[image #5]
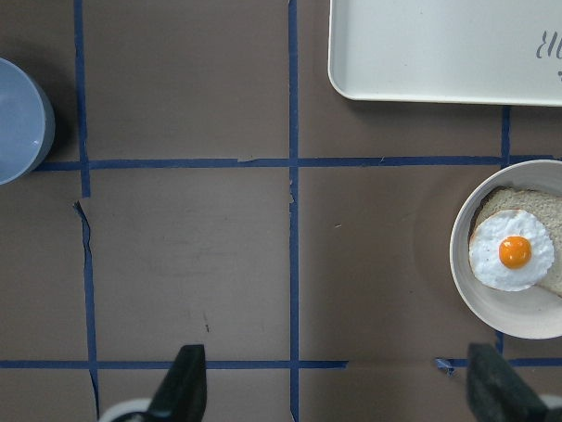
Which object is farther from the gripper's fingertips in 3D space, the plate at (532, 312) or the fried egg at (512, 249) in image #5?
The plate.

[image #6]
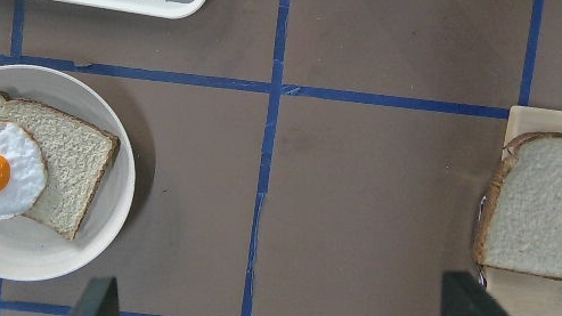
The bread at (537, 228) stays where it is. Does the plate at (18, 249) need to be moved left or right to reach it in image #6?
Right.

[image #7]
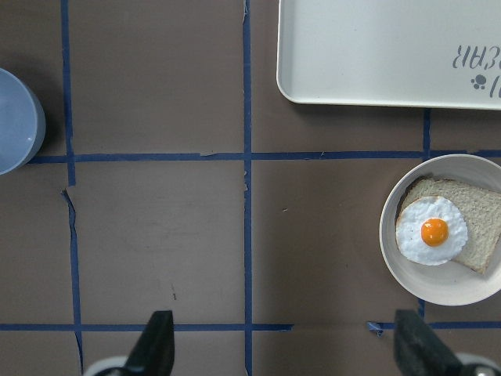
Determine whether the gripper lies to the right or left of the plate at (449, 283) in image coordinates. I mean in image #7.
Left.

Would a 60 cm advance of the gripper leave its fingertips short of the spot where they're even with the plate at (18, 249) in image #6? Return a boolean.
False

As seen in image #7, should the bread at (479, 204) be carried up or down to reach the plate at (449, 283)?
Down.

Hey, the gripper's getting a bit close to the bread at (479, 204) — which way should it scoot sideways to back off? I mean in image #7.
Left.

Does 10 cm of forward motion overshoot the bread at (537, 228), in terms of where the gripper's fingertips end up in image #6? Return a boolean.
False

